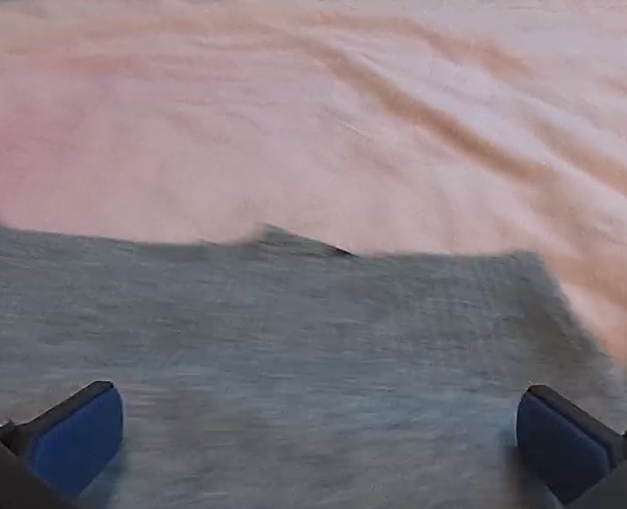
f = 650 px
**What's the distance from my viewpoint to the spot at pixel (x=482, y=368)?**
About 17.0 cm.

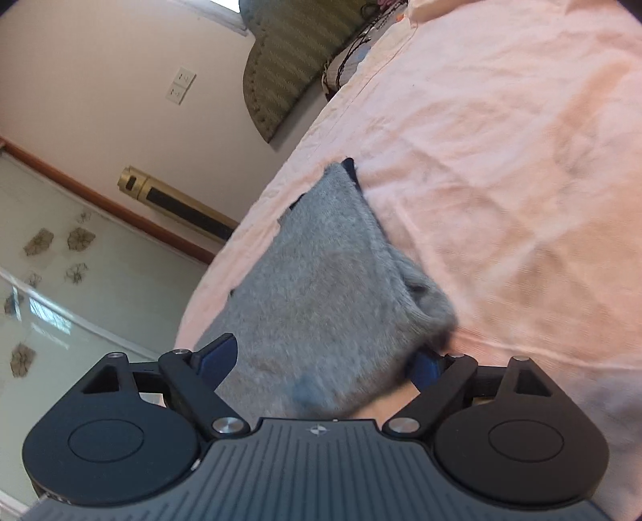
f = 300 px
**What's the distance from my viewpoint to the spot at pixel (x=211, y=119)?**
About 121.4 cm.

